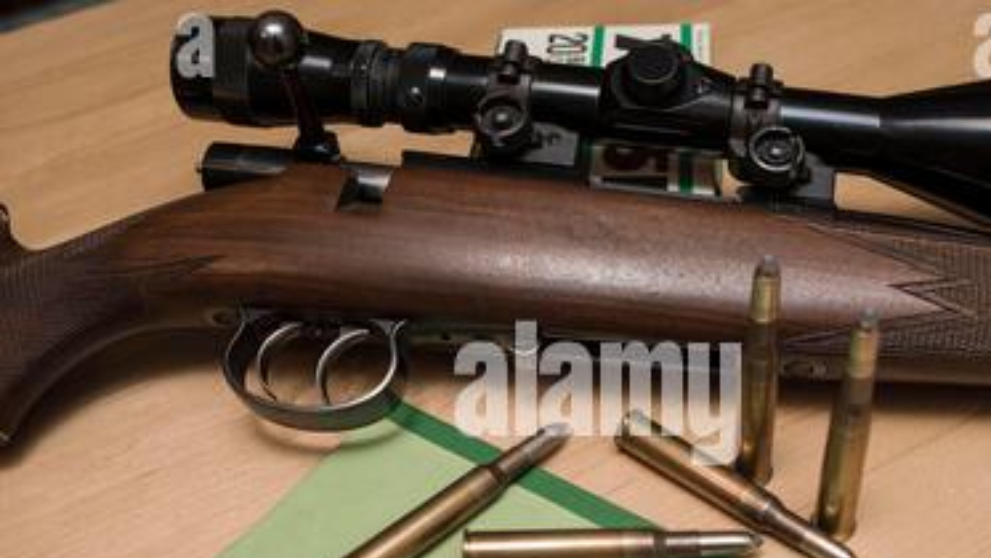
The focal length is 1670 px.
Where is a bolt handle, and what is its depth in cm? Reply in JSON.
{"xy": [285, 62], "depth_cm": 50.7}
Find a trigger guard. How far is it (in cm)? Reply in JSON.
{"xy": [304, 413], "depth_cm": 53.2}
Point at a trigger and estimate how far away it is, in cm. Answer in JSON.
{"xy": [336, 357], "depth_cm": 56.1}
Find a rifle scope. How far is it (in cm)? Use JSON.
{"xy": [713, 110], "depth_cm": 51.8}
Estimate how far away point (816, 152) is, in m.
0.525
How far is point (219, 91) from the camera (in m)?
0.533
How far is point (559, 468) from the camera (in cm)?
54.5
